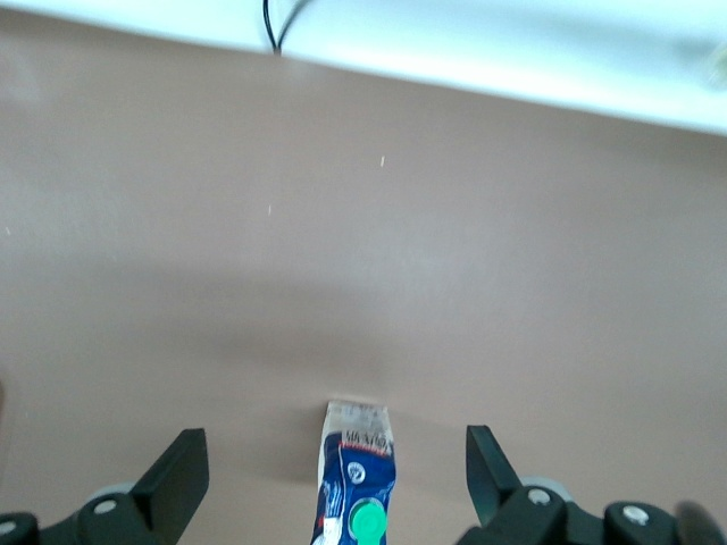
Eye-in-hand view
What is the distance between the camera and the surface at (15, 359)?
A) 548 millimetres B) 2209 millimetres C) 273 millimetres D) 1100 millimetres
A
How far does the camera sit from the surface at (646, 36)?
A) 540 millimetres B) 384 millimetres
A
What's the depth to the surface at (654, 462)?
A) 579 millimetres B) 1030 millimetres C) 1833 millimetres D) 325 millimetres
A
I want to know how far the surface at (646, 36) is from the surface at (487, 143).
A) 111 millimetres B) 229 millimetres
B
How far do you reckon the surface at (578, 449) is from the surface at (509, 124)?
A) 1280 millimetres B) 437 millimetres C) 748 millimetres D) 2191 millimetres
B
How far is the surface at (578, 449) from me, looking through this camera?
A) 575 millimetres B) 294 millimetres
A
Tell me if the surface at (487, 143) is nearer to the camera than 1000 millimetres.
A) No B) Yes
B
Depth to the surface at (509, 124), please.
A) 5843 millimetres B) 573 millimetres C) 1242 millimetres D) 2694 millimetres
B
